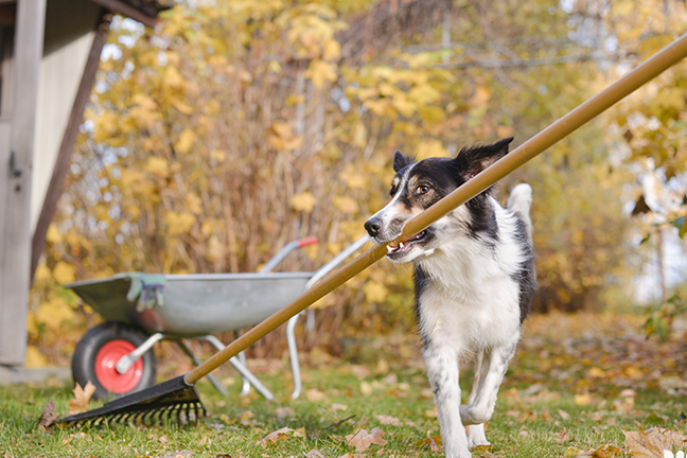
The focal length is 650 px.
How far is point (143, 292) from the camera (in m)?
3.350
